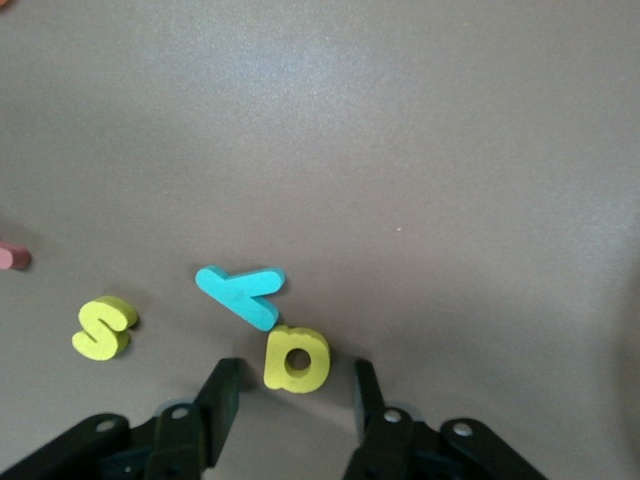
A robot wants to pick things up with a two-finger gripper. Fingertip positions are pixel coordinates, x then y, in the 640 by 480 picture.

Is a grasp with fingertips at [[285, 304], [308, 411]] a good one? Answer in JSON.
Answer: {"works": false, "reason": "slips"}

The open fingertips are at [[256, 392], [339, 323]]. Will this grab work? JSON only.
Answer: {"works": true}

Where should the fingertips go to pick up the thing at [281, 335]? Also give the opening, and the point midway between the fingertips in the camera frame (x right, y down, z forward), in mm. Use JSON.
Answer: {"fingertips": [[204, 243], [331, 395]], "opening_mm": 79, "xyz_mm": [-21, 31, 153]}

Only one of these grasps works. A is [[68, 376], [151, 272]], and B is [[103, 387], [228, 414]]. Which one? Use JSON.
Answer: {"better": "A", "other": "misses"}

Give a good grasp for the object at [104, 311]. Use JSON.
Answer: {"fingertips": [[62, 306], [155, 345]]}

